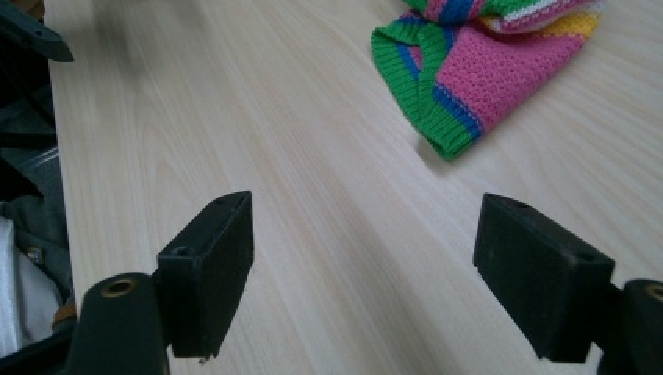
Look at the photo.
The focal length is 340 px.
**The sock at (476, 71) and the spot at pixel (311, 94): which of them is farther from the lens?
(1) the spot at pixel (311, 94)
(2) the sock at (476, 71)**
1

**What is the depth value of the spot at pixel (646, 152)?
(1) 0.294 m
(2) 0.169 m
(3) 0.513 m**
2

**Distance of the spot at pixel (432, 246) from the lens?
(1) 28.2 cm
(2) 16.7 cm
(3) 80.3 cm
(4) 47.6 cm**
2

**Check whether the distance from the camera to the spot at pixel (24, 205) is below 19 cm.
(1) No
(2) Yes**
1

